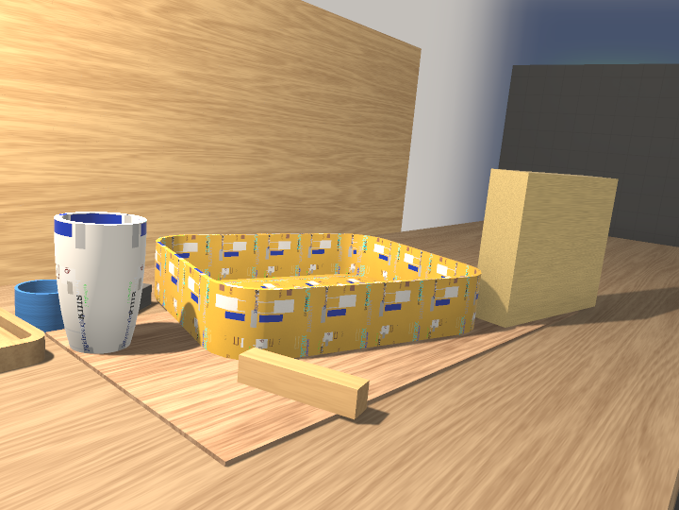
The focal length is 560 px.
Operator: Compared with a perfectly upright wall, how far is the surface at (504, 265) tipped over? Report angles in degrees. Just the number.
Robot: 0
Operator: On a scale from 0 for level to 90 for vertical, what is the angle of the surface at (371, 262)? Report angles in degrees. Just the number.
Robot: 90
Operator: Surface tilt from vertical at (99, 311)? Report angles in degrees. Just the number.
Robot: 7
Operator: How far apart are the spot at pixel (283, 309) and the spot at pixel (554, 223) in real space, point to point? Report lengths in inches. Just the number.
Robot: 11.5
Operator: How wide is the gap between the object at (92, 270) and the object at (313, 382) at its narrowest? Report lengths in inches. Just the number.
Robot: 3.4
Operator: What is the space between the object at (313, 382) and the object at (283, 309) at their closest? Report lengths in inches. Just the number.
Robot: 0.8
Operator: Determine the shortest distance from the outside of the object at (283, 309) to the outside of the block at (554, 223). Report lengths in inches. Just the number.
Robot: 0.5
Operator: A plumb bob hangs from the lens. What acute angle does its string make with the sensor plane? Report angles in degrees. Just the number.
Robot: 11
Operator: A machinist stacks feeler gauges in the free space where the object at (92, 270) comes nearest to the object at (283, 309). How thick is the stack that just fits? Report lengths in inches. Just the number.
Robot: 1.4
